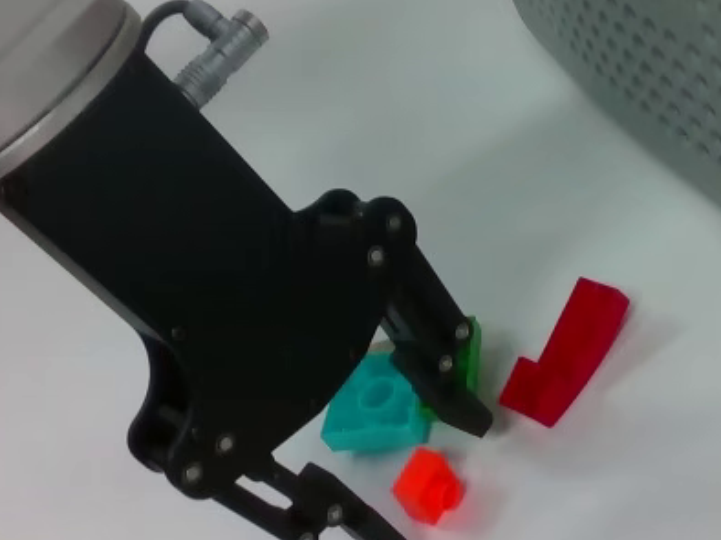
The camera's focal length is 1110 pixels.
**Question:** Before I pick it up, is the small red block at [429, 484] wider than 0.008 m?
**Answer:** Yes

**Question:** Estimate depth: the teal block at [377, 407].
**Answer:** About 34.0 cm.

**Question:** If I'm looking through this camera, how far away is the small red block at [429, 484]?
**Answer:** 31.3 cm or so.

